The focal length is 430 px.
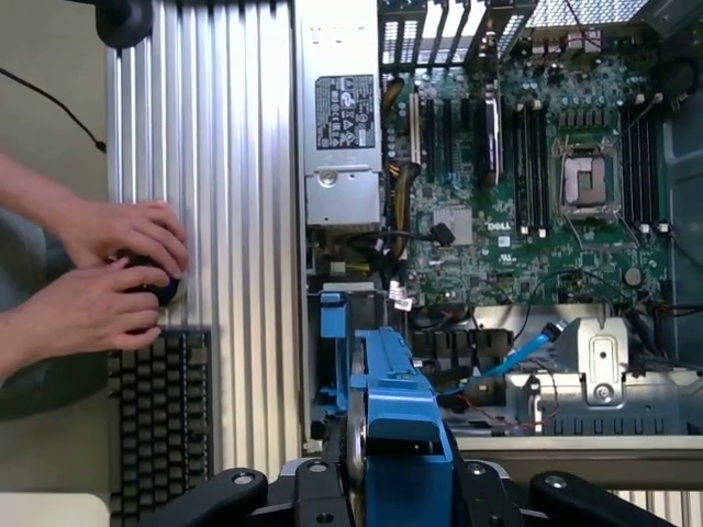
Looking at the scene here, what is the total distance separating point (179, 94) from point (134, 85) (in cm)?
6.3

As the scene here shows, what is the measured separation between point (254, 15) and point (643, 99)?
0.480 m

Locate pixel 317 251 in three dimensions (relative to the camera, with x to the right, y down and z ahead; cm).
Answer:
(-3.1, -1.6, 40.5)

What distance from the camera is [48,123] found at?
4.473ft

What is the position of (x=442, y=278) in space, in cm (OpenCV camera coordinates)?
(10.9, 1.2, 51.4)

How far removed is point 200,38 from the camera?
0.558 meters

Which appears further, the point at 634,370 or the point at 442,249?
the point at 442,249

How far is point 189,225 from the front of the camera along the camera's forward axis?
1.823 feet

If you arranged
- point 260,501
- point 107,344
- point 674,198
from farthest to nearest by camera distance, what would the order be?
point 674,198, point 107,344, point 260,501

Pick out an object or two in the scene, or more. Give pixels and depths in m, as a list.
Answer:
- keyboard (159, 417): 0.514 m
- tabletop (232, 220): 0.553 m

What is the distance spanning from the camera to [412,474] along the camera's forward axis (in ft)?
0.324

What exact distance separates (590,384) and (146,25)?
676 mm

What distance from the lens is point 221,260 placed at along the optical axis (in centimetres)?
55.3

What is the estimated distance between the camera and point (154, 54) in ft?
1.844

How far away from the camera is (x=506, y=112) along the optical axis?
50.7cm

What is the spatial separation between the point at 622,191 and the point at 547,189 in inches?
3.48

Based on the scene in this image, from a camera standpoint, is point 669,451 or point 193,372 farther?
point 193,372

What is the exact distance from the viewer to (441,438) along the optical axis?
104mm
